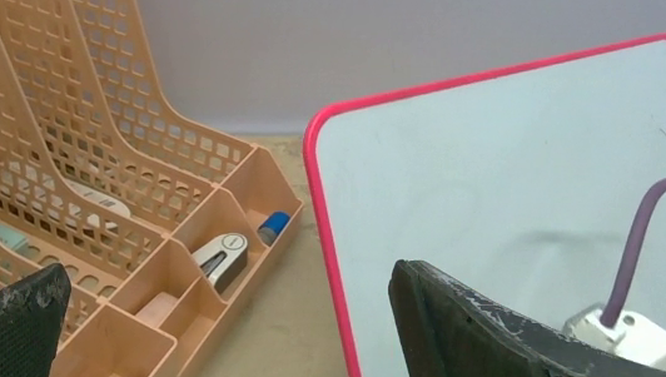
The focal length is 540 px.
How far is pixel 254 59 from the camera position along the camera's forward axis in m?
0.684

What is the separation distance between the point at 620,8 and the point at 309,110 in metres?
0.461

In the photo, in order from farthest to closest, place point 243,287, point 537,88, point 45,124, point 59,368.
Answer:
point 45,124, point 243,287, point 537,88, point 59,368

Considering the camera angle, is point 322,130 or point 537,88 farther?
point 537,88

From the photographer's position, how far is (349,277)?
0.302 meters

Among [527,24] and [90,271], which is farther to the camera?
[527,24]

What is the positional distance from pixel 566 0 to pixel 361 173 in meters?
0.605

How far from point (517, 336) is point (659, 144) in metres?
0.432

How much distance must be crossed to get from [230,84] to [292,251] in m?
0.255

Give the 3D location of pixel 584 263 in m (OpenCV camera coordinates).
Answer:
(0.175, 0.053, 0.402)

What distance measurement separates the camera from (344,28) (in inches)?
27.33

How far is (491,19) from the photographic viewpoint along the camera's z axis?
2.465 ft

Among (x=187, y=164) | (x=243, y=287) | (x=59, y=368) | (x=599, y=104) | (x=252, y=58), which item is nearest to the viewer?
(x=59, y=368)

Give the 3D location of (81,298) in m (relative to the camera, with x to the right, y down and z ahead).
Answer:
(-0.183, 0.080, 0.373)

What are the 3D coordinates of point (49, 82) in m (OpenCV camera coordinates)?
(-0.282, -0.106, 0.503)

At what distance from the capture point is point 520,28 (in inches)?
30.46

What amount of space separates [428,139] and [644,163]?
0.218 meters

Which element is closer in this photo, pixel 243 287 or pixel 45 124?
pixel 243 287

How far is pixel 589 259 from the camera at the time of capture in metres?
0.406

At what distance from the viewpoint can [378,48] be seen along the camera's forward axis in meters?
0.727

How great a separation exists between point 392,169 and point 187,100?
452mm

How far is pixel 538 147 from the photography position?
1.256 feet

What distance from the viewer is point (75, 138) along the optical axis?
0.531 metres
